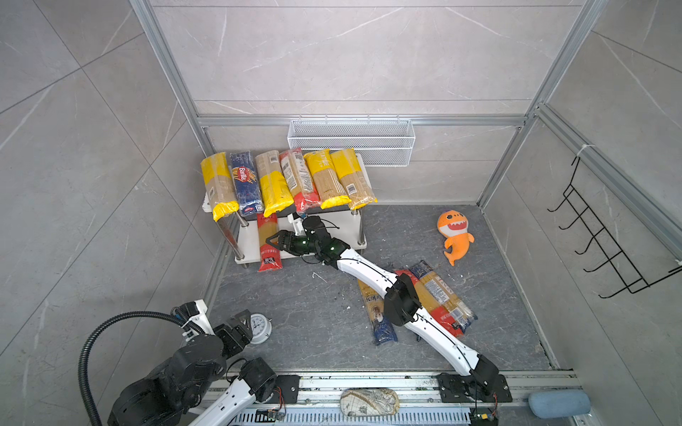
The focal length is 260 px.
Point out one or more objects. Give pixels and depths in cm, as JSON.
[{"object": "yellow wholewheat spaghetti bag", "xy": [327, 181], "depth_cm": 76.2}, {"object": "blue Barilla spaghetti box", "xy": [249, 196], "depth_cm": 70.9}, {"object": "yellow spaghetti bag with barcode", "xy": [357, 190], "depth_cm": 73.9}, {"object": "tan yellow pasta bag", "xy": [276, 194], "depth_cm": 72.9}]
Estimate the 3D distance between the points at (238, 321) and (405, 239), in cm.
74.6
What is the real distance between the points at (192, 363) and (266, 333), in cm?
43.8
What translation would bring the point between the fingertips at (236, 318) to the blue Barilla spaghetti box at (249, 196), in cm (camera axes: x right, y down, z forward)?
0.3, -30.6, 7.7
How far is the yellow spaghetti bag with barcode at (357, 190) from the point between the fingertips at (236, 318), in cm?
45.9
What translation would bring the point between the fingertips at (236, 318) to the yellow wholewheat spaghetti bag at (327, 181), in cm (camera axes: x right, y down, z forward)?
21.3, -35.6, 13.1
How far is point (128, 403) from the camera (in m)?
0.383
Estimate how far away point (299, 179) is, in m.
0.755
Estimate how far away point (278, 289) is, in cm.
96.0
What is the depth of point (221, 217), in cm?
69.4
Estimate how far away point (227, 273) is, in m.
1.003
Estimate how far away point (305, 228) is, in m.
0.777
